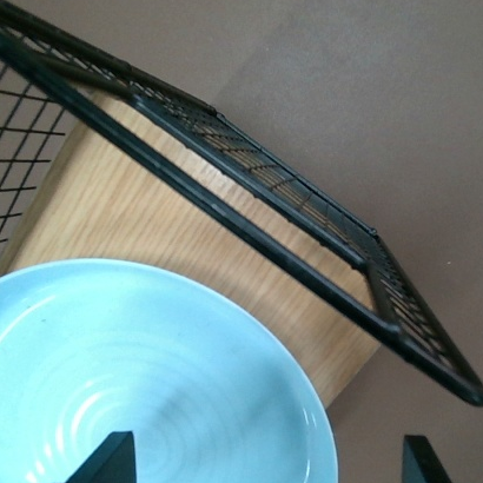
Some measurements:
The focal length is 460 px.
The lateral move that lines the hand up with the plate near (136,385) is 6.1 centimetres left.
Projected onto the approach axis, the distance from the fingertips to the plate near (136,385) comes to 3.5 centimetres.
